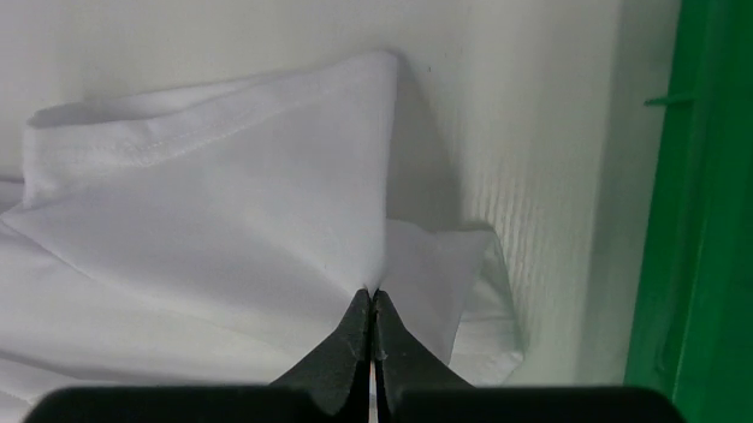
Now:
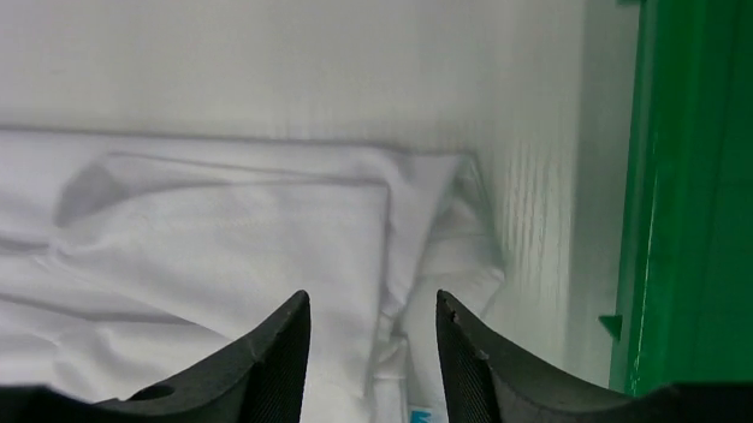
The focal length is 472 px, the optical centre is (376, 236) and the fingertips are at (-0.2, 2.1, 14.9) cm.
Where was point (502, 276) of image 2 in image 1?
[520, 358]
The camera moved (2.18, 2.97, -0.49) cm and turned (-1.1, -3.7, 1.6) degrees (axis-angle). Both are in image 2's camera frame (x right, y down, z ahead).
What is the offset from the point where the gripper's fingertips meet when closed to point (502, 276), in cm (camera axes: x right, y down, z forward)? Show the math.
Same point in image 1: (520, 358)
Lens distortion: small
Without the rotation = (520, 358) rotated by (1.1, 3.7, -1.6) degrees = (557, 346)
Disparity in y = 346 - 276 = 70 px
Pixels from centre = 346 - 236 = 110 px
Depth = (focal length × move down - pixels from centre × move ahead) / disparity = (472 × 2.97 - 110 × (-0.49)) / 70 = (1401.84 - (-53.9)) / 70 = 1455.74 / 70 = 20.8 cm
Right of the camera = (x - centre x) × depth / focal length = (502 - 376) × 20.8 / 472 = 5.6 cm
Down from the camera = (y - centre y) × depth / focal length = (276 - 236) × 20.8 / 472 = 1.8 cm
From the fingertips = (right, down, depth) - fingertips = (5.6, 1.8, 20.8) - (-0.2, 2.1, 14.9) = (5.8, -0.3, 5.9) cm
If I closed now, would that point be between the fingertips? no
